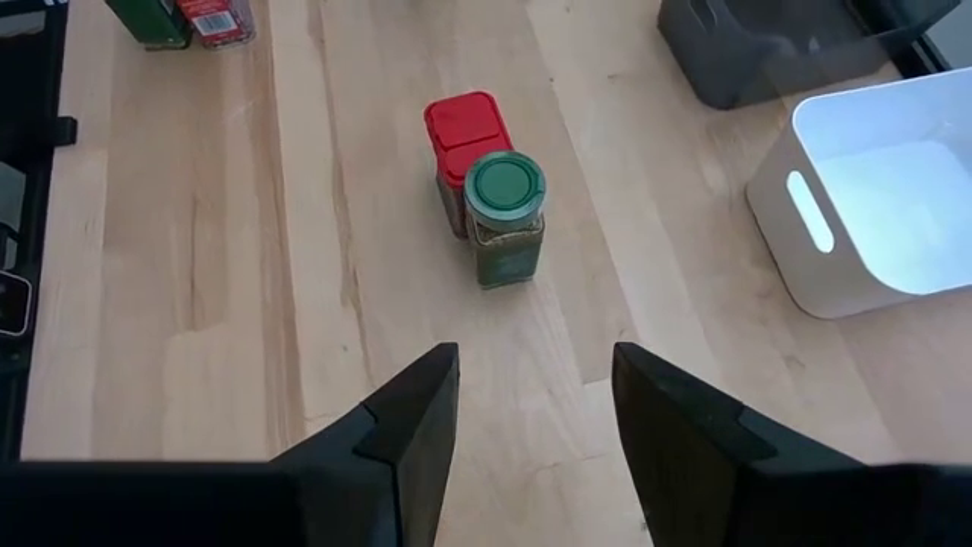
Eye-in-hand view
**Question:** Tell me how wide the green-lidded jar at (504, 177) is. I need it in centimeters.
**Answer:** Looks like 4.3 cm.

